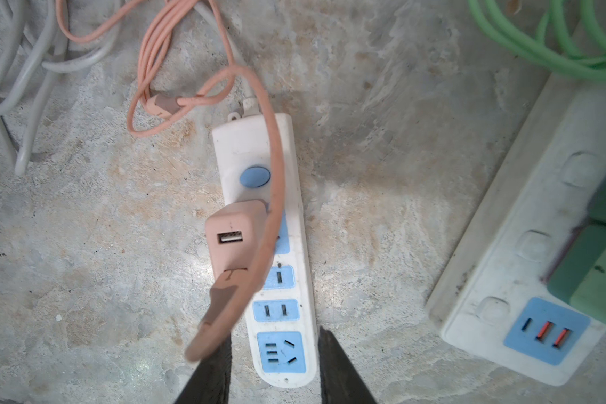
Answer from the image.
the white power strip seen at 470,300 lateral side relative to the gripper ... right
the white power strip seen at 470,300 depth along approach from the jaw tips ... 5 centimeters
